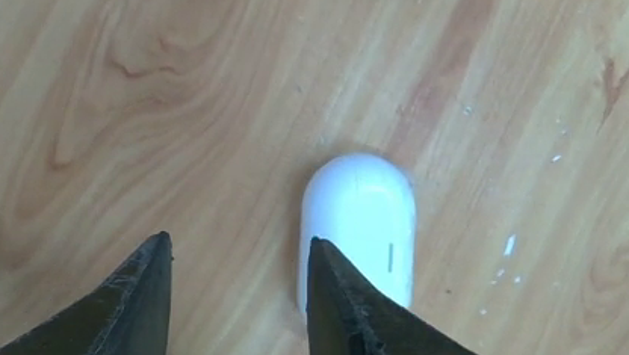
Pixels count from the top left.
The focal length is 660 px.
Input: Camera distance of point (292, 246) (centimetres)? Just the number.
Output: 23.9
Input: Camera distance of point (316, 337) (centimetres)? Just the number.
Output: 12.1
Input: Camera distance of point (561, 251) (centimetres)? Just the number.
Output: 26.3
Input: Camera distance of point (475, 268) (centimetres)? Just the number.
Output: 25.5
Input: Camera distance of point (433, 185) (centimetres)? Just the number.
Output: 25.1
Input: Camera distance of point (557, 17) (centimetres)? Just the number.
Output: 26.0
